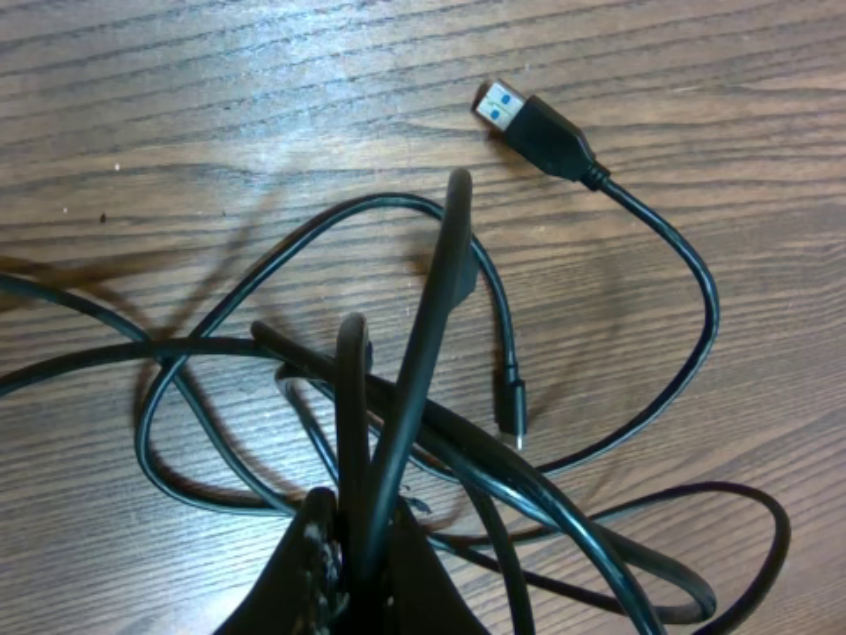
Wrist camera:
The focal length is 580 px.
The real-world length of the small connector at pixel (545,138) comes to approximately 5.2 cm.
